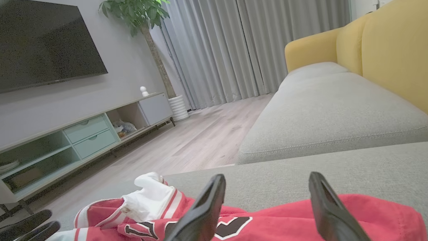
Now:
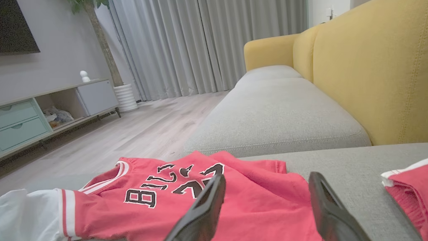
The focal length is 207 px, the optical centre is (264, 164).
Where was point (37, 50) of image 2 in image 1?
[106, 71]
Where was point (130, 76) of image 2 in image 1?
[181, 87]
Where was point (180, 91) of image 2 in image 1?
[225, 98]
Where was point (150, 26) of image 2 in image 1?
[196, 40]
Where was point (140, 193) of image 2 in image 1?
hidden
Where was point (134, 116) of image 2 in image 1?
[186, 124]
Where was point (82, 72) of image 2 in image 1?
[141, 87]
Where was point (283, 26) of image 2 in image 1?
[324, 22]
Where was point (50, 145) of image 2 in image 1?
[118, 153]
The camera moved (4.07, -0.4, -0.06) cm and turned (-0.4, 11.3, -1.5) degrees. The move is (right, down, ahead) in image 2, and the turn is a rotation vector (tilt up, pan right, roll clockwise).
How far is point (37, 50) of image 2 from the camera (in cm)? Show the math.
In image 1: (106, 71)
Lens distortion: too large to triangulate
Depth by eye ≈ 188.9 cm
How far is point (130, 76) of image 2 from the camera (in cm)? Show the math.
In image 1: (181, 87)
Lens distortion: small
Corrected for the turn = (181, 87) rotated by (0.4, -11.3, 1.5) degrees = (131, 74)
Parallax in y = 74 - 76 = -2 px, too small to triangulate
Depth by eye ≈ 330.3 cm
